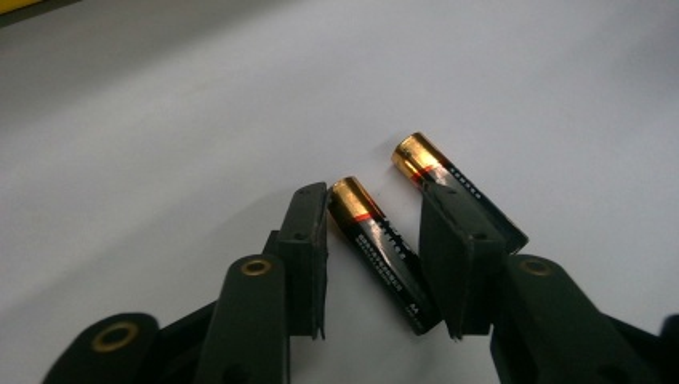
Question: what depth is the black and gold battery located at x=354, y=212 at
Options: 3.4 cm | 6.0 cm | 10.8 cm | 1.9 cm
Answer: 10.8 cm

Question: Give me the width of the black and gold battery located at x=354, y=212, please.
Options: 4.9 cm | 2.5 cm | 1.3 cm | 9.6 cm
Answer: 1.3 cm

